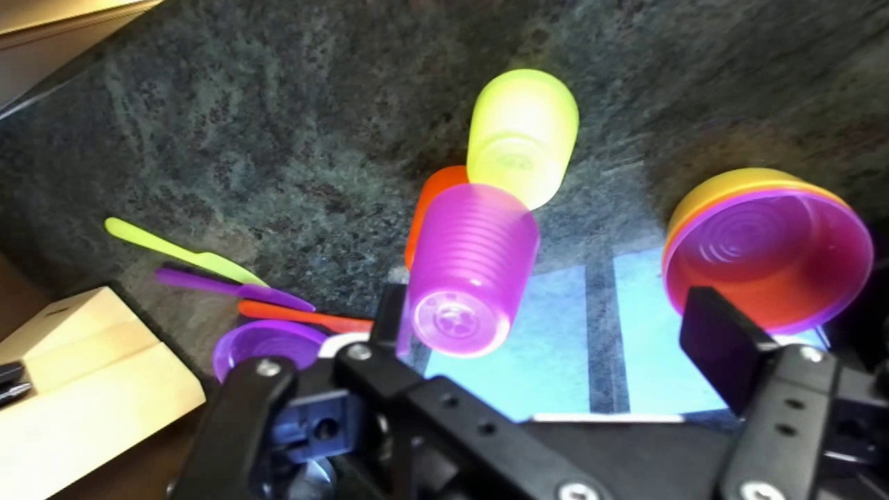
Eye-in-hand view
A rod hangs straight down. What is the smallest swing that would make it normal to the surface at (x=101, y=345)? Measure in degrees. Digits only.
87

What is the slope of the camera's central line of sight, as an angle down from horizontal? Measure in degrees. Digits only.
53

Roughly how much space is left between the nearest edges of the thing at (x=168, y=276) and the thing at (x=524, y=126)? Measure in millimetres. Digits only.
272

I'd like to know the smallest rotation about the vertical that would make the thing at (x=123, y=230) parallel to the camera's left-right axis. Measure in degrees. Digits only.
17

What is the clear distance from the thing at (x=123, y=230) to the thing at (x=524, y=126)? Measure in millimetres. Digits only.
291

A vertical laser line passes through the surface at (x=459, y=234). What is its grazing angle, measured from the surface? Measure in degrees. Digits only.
10

